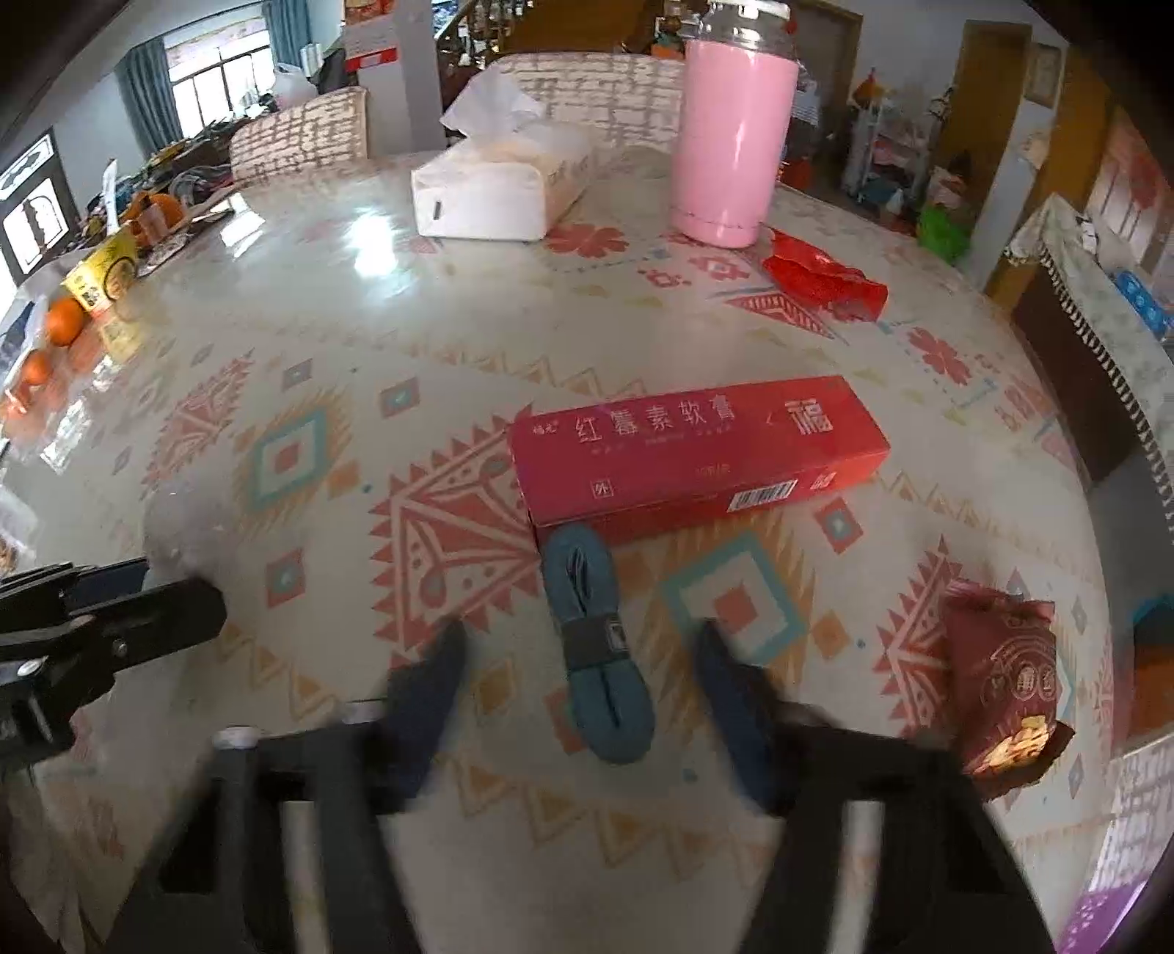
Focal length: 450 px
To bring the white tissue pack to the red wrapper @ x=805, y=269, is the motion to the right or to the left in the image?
right
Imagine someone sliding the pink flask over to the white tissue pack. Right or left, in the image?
left
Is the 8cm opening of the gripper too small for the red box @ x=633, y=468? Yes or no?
No
